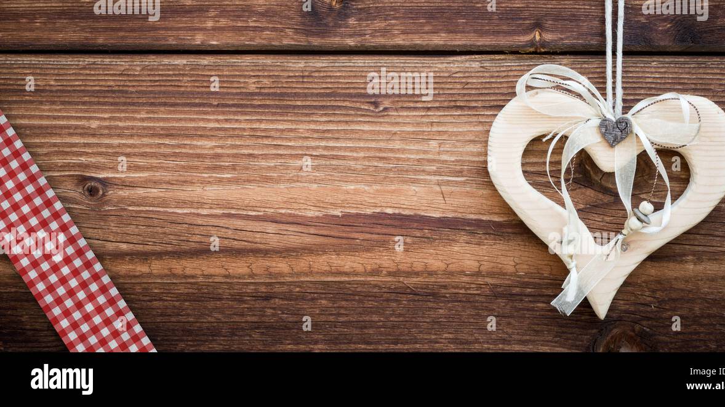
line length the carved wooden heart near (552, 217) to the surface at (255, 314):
6 inches
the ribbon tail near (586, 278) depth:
14 inches
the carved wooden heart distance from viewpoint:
14 inches
